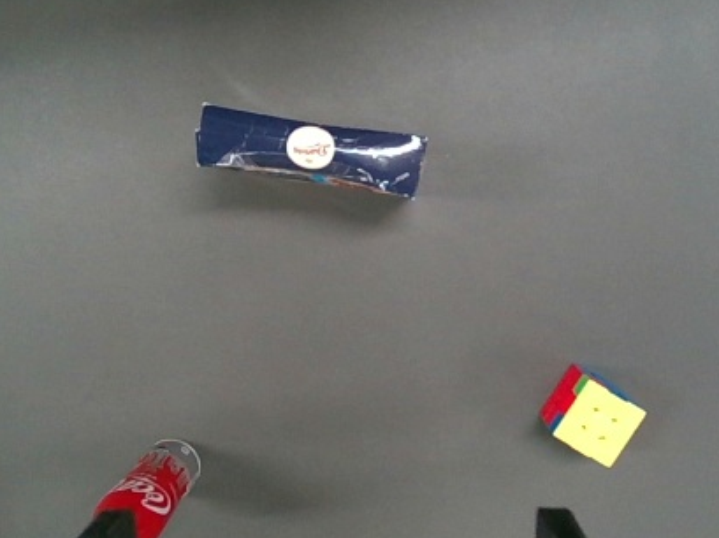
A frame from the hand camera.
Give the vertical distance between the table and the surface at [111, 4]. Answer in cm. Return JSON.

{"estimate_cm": 0.0}

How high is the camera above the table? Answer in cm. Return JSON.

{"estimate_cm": 58.9}

